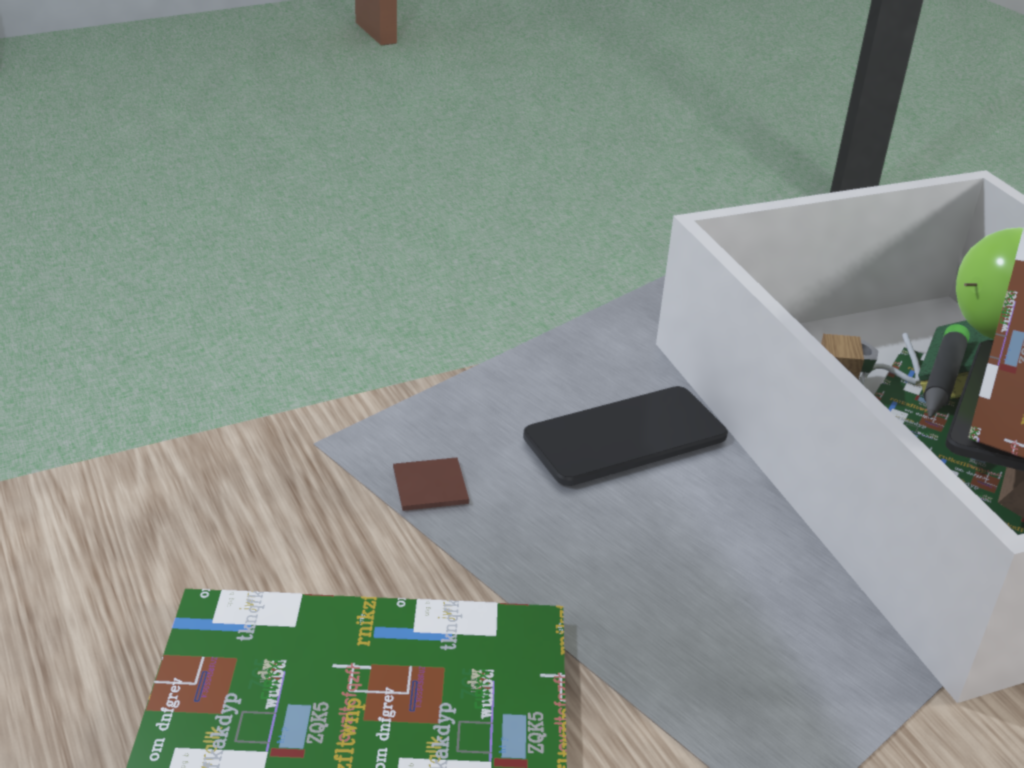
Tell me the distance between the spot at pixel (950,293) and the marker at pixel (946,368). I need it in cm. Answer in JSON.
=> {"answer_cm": 22.9}
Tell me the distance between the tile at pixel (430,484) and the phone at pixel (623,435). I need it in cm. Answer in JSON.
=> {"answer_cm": 15.1}
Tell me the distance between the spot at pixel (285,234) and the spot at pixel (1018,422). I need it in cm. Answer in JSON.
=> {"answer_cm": 232.2}
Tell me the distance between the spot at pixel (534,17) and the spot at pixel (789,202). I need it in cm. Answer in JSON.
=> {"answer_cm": 338.1}
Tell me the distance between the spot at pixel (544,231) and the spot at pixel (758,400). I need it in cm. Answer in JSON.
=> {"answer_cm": 209.7}
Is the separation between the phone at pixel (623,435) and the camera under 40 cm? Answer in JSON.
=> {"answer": false}
